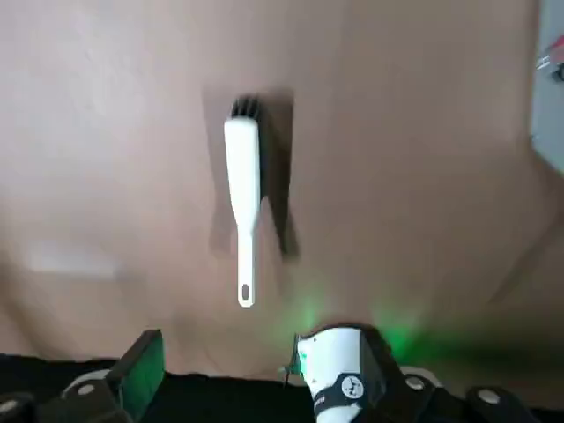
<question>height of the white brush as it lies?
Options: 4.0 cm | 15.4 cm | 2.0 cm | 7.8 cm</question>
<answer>7.8 cm</answer>
